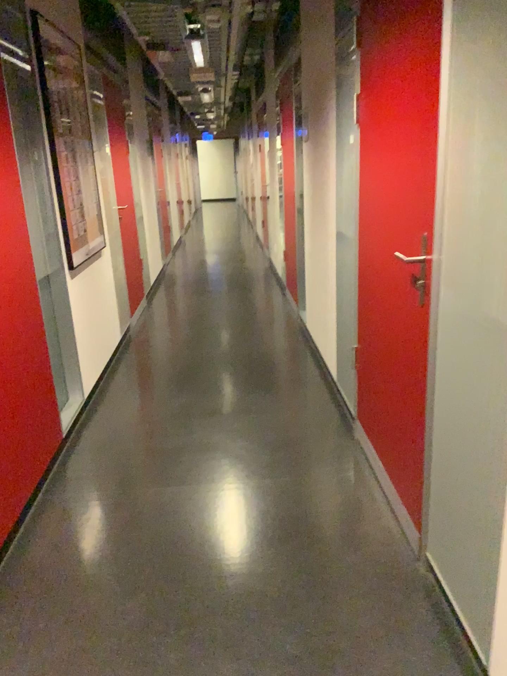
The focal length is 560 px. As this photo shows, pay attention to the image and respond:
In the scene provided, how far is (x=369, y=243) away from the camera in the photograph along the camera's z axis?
7.70 feet

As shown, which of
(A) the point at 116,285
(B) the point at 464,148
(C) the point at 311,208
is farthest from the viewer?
(A) the point at 116,285

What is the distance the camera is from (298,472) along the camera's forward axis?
8.48ft

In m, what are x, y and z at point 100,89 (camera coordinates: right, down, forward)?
(-1.18, -1.87, 4.34)

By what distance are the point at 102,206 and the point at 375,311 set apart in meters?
2.54

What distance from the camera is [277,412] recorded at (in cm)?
321

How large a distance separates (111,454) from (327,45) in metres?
2.56

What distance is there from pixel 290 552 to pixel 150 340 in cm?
291

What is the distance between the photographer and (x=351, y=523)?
2195 mm

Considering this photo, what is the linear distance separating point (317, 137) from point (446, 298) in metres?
2.48

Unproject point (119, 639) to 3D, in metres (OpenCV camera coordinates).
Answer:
(-0.41, 0.94, 1.70)

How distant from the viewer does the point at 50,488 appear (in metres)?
2.55

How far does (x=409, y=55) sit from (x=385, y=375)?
114 cm

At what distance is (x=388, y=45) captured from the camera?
75.4 inches

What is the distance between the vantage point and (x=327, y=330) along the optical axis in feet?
12.3

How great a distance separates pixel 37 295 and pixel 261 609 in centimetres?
187

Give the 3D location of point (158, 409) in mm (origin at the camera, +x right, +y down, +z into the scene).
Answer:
(-559, 468, 3332)

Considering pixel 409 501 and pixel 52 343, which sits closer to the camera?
pixel 409 501

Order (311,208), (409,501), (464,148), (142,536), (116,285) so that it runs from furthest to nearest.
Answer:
(116,285)
(311,208)
(142,536)
(409,501)
(464,148)

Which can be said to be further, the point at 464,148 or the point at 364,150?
the point at 364,150

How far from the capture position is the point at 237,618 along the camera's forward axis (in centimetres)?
176

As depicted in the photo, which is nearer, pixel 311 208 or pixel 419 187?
pixel 419 187

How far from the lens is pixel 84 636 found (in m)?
1.72
